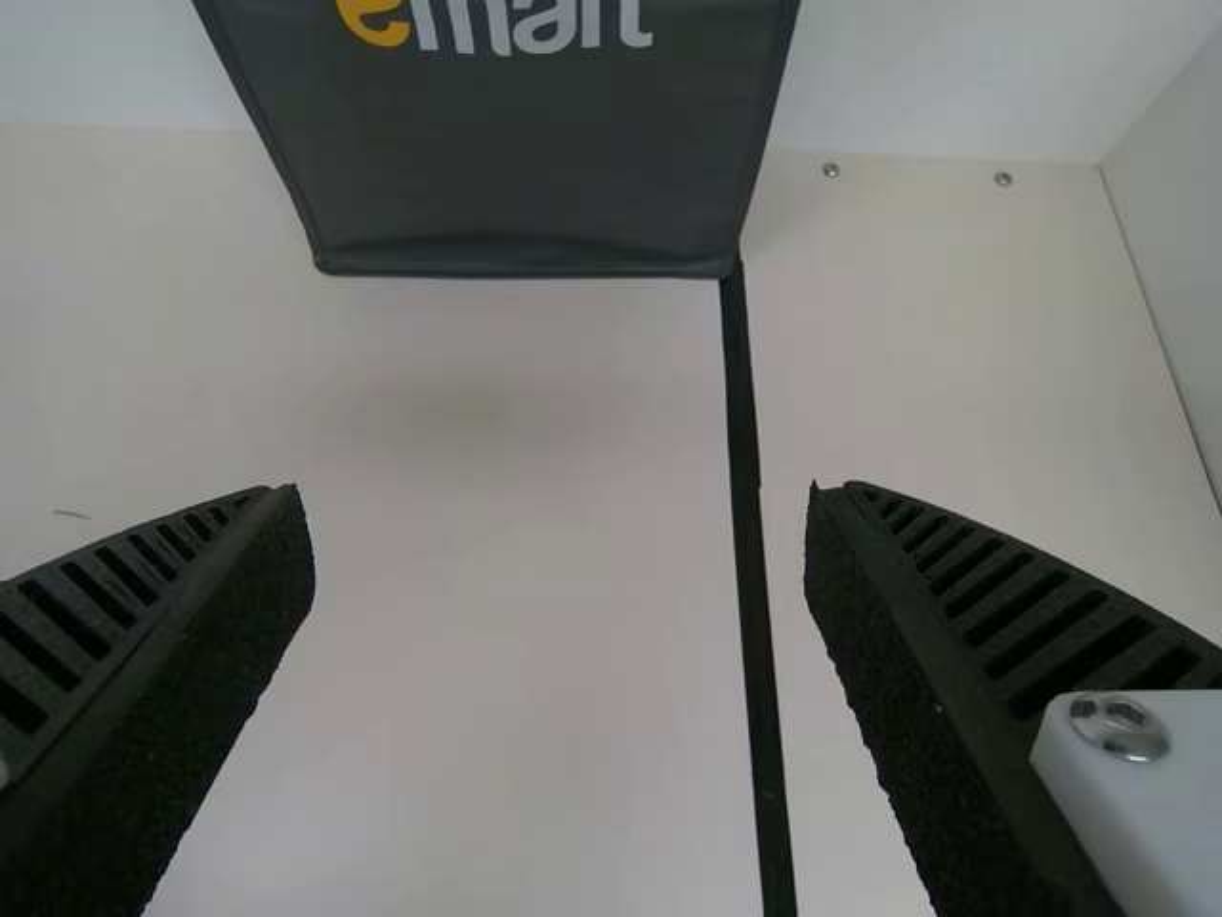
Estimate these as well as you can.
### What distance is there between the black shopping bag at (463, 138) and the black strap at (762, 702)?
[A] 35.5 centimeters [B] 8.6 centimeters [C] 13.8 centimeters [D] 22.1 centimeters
A

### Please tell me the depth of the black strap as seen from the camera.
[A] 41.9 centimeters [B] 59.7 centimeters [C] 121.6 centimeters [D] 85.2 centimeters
A

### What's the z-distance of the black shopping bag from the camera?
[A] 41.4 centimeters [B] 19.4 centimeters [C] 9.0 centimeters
A

